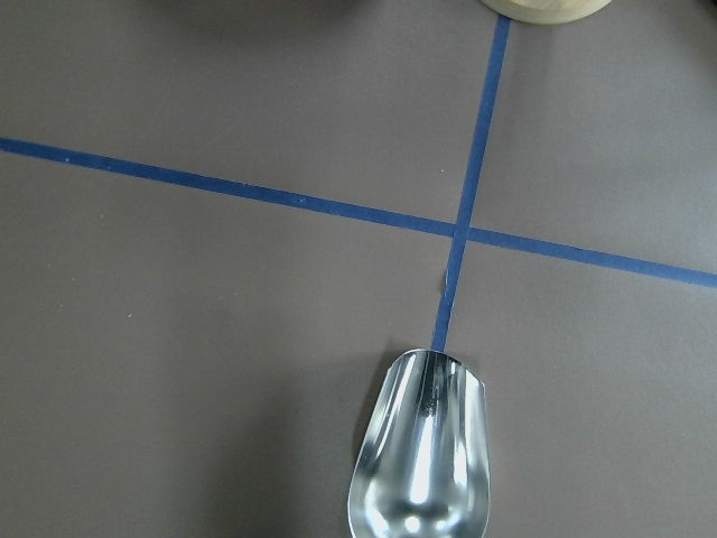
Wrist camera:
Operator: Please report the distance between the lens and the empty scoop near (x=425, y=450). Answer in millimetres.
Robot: 358 mm.
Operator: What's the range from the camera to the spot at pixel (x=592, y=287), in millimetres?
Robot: 379 mm.
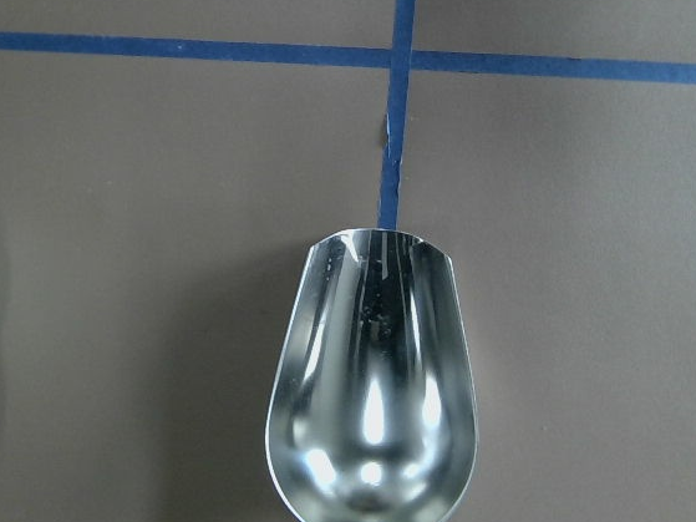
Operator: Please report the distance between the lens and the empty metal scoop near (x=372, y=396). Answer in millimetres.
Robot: 276 mm.
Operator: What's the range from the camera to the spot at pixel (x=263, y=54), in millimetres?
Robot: 303 mm.
